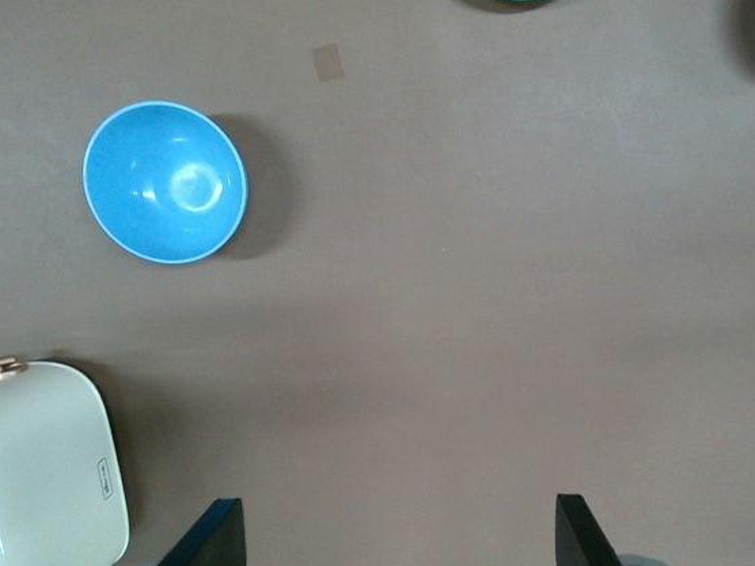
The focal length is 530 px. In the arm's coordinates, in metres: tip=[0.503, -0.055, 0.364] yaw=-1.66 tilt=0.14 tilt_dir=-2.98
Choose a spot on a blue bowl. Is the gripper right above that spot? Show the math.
Blue bowl: pixel (164, 178)
Going straight down, the gripper lands at: (412, 286)
Gap right in the picture: about -0.224 m
Gap up in the picture: about 0.109 m
Picture right, in the arm's axes = (cos(yaw), sin(yaw)) = (cos(-1.66), sin(-1.66)) = (-0.089, -0.996)
Picture up, in the arm's axes = (-sin(yaw), cos(yaw)) = (0.996, -0.089)
Move = gap right * picture right + gap up * picture up = -0.224 * (-0.089, -0.996) + 0.109 * (0.996, -0.089) = (0.129, 0.213) m
Target = tip + move = (0.503, -0.055) + (0.129, 0.213) = (0.632, 0.158) m
Distance to move = sqrt(0.129^2 + 0.213^2) = 0.249 m
Lined up (within 0.02 m)? 0.249 >= 0.02, so no
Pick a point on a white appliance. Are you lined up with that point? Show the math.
White appliance: pixel (61, 504)
Going straight down, the gripper lands at: (412, 286)
Gap right in the picture: about -0.306 m
Gap up in the picture: about -0.163 m
Picture right, in the arm's axes = (cos(yaw), sin(yaw)) = (cos(-1.66), sin(-1.66)) = (-0.089, -0.996)
Picture up, in the arm's axes = (-sin(yaw), cos(yaw)) = (0.996, -0.089)
Move = gap right * picture right + gap up * picture up = -0.306 * (-0.089, -0.996) + (-0.163) * (0.996, -0.089) = (-0.135, 0.319) m
Target = tip + move = (0.503, -0.055) + (-0.135, 0.319) = (0.368, 0.264) m
Distance to move = sqrt((-0.135)^2 + 0.319^2) = 0.346 m
Lined up (within 0.02 m)? 0.346 >= 0.02, so no
